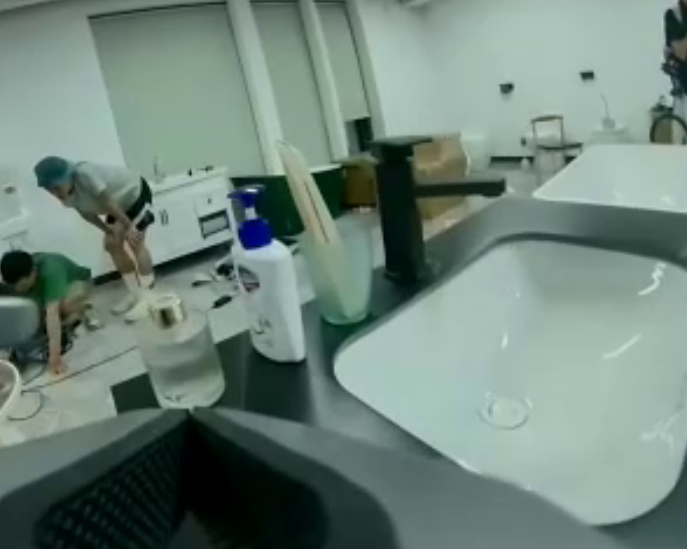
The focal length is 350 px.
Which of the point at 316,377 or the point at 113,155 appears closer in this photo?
the point at 316,377

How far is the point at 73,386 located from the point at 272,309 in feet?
5.333

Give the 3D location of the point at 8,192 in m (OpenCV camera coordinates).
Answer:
(-2.423, -0.596, 1.759)

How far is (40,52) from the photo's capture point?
177.7 cm

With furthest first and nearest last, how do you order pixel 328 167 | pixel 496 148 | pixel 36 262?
pixel 496 148, pixel 328 167, pixel 36 262

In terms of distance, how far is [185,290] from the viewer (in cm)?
229.5

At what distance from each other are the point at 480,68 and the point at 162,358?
215.49 inches

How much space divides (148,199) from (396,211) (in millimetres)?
2059

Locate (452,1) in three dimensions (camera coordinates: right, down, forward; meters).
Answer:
(1.753, -3.516, 4.257)

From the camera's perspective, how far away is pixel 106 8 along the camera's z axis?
2.066 m

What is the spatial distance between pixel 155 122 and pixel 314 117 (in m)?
1.914

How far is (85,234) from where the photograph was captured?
229.1 cm

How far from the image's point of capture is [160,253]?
2517 millimetres

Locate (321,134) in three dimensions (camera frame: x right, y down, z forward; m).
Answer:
(-0.191, -1.644, 4.085)

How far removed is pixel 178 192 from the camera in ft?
8.257

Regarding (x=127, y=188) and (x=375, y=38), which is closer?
(x=127, y=188)

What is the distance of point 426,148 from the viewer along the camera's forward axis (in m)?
3.320

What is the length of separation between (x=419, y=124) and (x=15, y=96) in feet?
15.868

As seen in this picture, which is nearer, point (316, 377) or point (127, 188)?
point (316, 377)

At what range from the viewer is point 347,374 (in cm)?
35.4

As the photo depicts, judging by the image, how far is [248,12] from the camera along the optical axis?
303.0cm

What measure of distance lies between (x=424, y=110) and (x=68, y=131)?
14.886ft

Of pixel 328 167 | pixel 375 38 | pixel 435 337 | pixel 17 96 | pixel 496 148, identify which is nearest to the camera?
pixel 435 337
